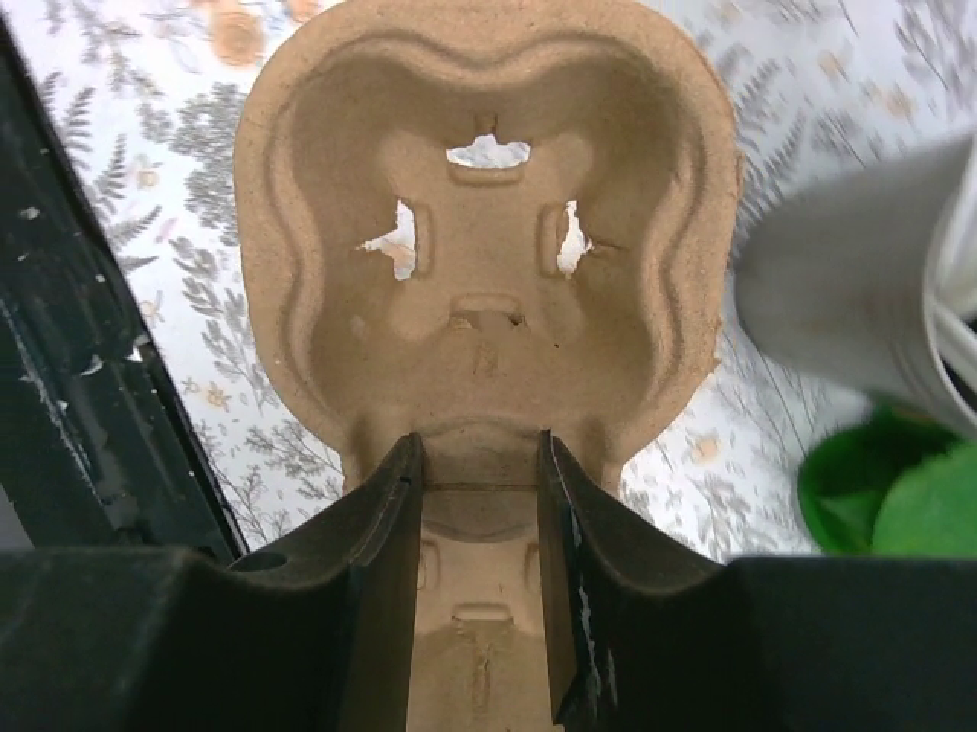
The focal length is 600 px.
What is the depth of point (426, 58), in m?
0.12
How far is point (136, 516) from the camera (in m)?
0.37
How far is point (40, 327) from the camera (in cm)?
35.2
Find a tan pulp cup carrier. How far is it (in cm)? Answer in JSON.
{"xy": [483, 351], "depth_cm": 16.8}
